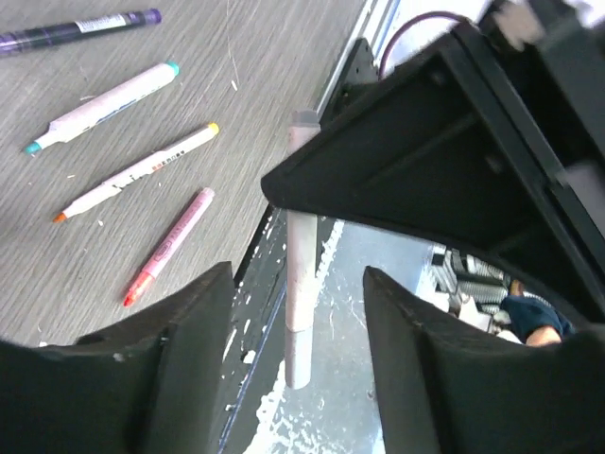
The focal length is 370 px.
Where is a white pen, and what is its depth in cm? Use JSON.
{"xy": [112, 186], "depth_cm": 23.1}
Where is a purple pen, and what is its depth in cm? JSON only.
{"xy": [22, 42], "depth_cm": 18.8}
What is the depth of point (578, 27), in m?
0.084
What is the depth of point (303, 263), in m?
0.154
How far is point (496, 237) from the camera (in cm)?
11.6
